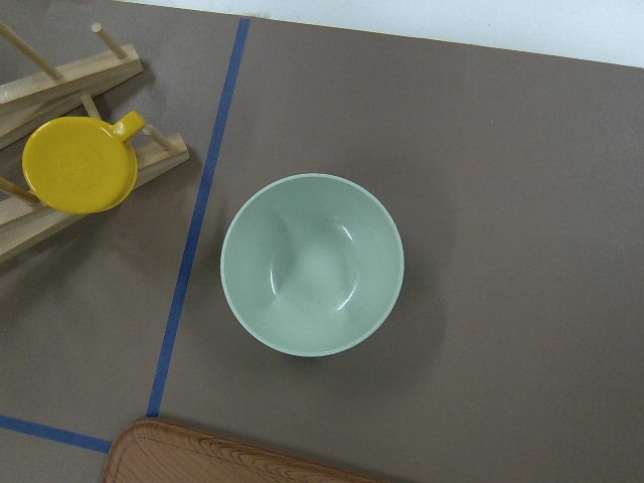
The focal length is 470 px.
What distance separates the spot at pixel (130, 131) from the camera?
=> 13.4 in
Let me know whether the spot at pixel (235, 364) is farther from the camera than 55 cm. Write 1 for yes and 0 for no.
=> 0
